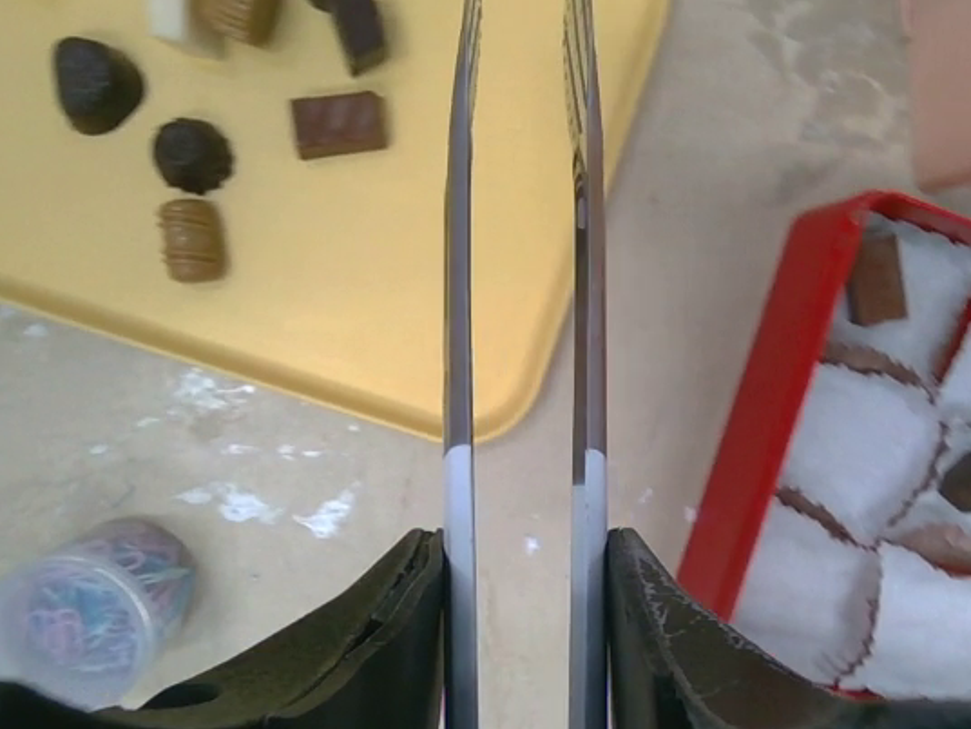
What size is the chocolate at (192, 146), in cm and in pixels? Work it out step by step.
Actual size ≈ 2.7 cm
Endpoints: (192, 118), (192, 193)
Size in the image = 193 - 118 = 75 px
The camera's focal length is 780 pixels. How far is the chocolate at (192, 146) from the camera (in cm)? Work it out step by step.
Distance = focal length * actual size / size in the image = 780 * 2.7 / 75 = 28.1 cm
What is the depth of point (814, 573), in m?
0.349
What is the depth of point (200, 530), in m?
0.326
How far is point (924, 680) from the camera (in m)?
0.356
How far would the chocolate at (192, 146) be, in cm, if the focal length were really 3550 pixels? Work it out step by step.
Distance = focal length * actual size / size in the image = 3550 * 2.7 / 75 = 127.8 cm
